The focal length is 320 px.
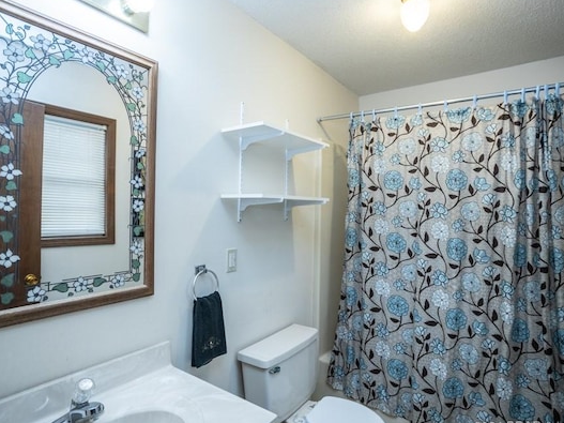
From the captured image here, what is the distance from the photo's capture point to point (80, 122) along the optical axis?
1.06m

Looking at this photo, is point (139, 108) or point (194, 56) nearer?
point (139, 108)

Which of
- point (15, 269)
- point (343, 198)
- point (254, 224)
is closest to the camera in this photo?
point (15, 269)

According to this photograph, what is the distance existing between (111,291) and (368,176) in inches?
63.1

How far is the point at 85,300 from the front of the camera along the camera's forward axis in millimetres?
1054

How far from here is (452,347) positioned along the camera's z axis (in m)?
1.83

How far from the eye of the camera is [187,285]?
54.9 inches

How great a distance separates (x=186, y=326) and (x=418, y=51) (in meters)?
2.02

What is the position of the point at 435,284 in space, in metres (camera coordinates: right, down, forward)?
(0.88, 0.42, 1.87)

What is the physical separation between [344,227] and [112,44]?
198 centimetres

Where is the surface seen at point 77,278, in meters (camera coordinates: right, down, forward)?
(-0.66, 0.22, 1.05)

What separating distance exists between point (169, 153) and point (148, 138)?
12 cm

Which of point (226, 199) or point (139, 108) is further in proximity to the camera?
point (226, 199)

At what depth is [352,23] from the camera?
1686 mm

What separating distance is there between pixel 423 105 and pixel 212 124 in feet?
4.12

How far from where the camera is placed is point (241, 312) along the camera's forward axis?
1.67 metres

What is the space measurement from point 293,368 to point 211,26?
1735 mm

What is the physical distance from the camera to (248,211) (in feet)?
5.61

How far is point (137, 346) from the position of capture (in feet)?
3.98

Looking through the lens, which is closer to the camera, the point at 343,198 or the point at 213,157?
the point at 213,157

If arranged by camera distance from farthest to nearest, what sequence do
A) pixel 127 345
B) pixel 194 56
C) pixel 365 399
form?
pixel 365 399 → pixel 194 56 → pixel 127 345

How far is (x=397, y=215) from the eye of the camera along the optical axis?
1998mm

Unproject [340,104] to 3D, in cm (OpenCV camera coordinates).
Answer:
(46, -84, 254)
